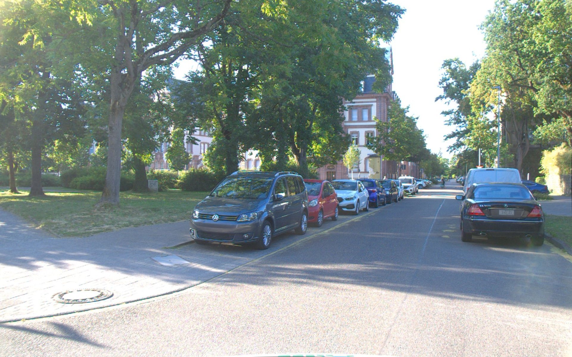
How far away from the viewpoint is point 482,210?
10906mm

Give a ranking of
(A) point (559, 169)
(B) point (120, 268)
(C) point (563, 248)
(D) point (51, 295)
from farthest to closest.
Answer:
(A) point (559, 169), (C) point (563, 248), (B) point (120, 268), (D) point (51, 295)

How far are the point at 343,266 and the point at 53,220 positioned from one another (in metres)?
10.3

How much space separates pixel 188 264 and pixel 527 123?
7280 cm

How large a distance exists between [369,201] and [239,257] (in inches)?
575

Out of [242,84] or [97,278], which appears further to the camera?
[242,84]

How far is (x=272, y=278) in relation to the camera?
24.6ft

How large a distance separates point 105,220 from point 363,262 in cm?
880

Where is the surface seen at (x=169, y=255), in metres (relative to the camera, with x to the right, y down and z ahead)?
(-2.37, 1.50, 9.43)

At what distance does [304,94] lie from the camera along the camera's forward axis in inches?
1032

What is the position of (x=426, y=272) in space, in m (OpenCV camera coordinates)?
(2.24, 1.51, 7.91)

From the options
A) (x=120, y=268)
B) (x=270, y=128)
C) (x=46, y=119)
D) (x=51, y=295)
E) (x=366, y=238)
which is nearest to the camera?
(x=51, y=295)

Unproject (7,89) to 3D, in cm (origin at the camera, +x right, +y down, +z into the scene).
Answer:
(-855, -248, 1455)

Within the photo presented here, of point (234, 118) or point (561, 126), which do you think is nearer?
point (234, 118)

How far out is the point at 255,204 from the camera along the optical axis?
10.5 metres

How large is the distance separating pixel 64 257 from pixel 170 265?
2.17 meters

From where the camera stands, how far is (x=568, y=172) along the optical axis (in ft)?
130

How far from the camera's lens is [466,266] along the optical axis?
27.7 feet

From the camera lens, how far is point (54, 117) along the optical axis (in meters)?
25.0

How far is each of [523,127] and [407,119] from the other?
34.5m

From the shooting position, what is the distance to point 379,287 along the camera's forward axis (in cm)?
680

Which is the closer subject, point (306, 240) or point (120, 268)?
point (120, 268)

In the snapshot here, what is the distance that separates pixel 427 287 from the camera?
677cm
